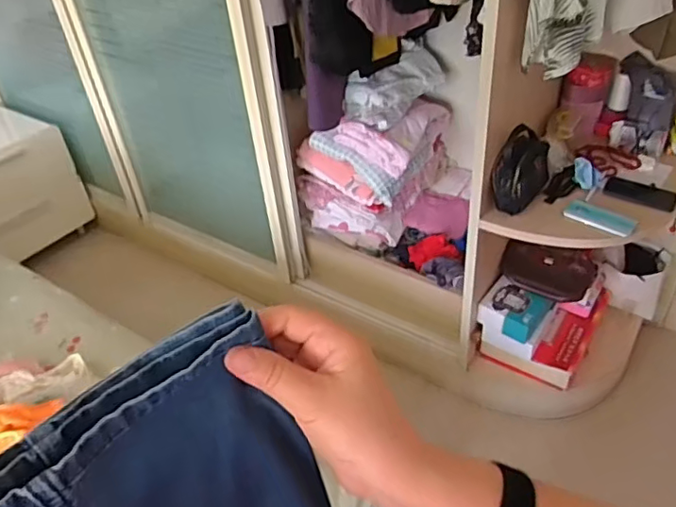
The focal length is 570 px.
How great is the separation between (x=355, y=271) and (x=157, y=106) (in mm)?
1455

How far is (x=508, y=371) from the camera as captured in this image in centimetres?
168.4

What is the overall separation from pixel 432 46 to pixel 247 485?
5.602 feet

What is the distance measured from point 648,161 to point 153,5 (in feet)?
6.76

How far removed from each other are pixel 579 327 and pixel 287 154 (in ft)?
3.38

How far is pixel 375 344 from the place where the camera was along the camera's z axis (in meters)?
1.95

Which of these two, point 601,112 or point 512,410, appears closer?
point 601,112

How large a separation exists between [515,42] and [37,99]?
77.28 inches

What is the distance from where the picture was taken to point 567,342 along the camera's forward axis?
1659 mm

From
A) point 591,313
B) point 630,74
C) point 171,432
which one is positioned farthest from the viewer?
point 591,313

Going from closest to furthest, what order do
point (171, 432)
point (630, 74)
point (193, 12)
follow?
point (171, 432), point (630, 74), point (193, 12)

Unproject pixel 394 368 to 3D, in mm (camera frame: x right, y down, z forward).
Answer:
(197, 398, 1973)

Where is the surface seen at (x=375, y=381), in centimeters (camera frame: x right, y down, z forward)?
(2.2, 7.3, 32.5)

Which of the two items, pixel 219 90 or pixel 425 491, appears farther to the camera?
pixel 219 90

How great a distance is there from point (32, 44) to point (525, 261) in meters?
1.94

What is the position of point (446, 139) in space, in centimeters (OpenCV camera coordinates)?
(38.9, -40.8, 202.2)

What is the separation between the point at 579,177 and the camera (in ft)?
4.63

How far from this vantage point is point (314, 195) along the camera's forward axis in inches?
73.94

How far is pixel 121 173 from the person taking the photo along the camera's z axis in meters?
2.17

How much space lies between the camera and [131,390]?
0.968 ft

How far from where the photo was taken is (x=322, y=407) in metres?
0.31

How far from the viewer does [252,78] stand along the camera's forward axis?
5.059 feet
